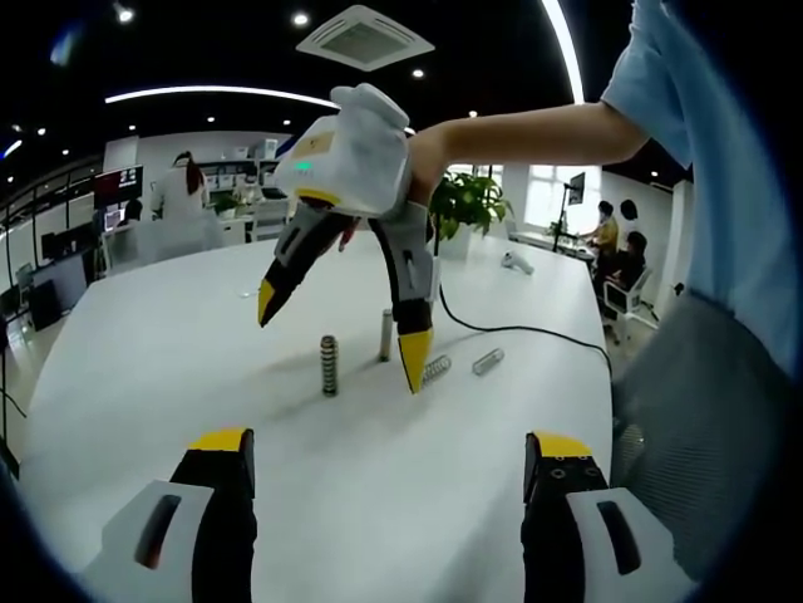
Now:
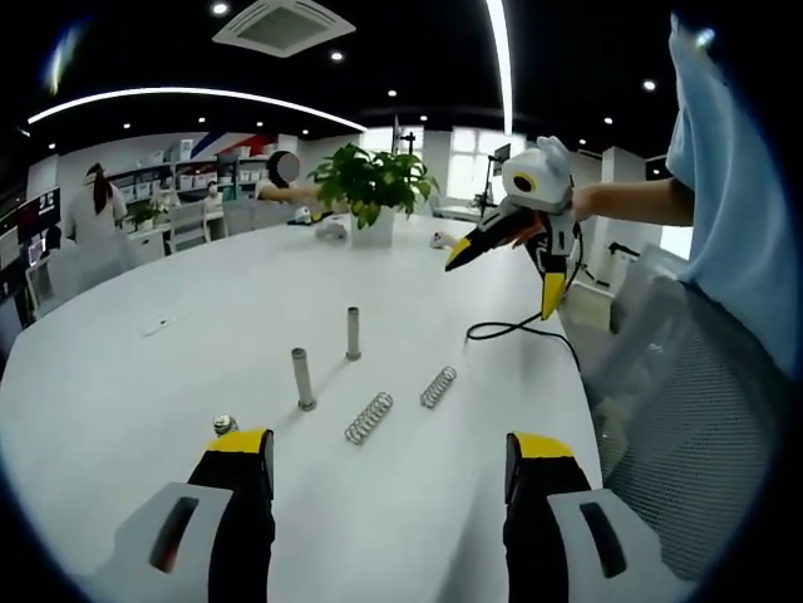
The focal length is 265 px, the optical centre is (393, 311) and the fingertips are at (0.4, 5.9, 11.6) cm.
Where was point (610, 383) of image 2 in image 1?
[633, 390]
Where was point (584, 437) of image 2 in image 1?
[602, 437]
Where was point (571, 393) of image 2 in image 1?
[598, 393]
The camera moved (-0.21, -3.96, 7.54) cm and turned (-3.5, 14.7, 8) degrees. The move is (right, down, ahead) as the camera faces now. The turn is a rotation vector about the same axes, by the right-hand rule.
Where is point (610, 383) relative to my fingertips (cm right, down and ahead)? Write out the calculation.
Same point in image 1: (633, 390)
Lens distortion: too large to triangulate
Depth ≈ 22.0 cm
Right of the camera ≈ 25.0 cm
Down from the camera ≈ 8.4 cm
From the fingertips = (right, down, depth) - fingertips = (25.0, 8.4, 22.0) - (0.4, 5.9, 11.6) = (24.6, 2.5, 10.4) cm
Would the fingertips close on that exact spot? no
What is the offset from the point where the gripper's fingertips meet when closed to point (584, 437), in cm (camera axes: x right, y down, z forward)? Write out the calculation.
Same point in image 1: (602, 437)
Lens distortion: too large to triangulate
Depth ≈ 17.9 cm
Right of the camera ≈ 17.9 cm
Down from the camera ≈ 11.9 cm
From the fingertips = (right, down, depth) - fingertips = (17.9, 11.9, 17.9) - (0.4, 5.9, 11.6) = (17.5, 6.0, 6.3) cm
Would the fingertips close on that exact spot? no
